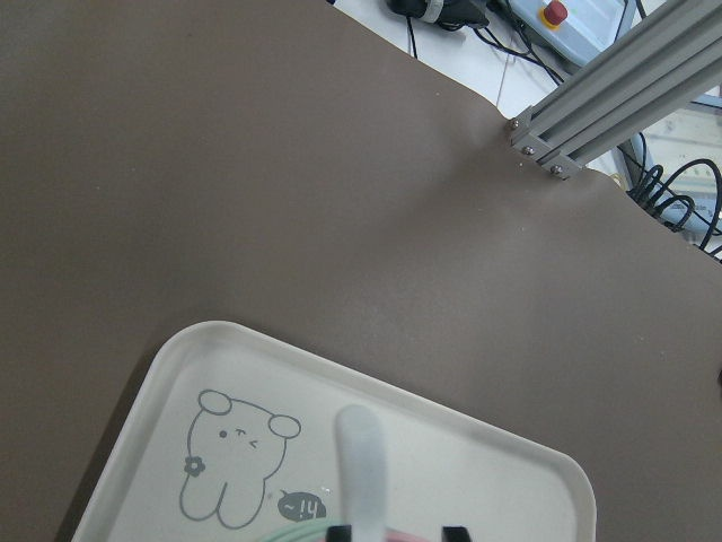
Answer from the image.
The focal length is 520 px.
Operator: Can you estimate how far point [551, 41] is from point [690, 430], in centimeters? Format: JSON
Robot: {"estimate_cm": 48.6}
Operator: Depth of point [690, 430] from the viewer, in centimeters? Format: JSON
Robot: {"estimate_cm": 44.8}
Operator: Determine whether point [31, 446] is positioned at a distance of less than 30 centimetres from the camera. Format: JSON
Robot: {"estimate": true}
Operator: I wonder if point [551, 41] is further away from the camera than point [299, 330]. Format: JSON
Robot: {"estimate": true}
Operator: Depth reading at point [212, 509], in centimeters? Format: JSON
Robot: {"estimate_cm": 26.6}
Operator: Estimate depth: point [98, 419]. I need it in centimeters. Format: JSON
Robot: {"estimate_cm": 25.8}
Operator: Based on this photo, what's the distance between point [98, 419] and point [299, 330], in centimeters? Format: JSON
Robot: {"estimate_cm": 11.6}
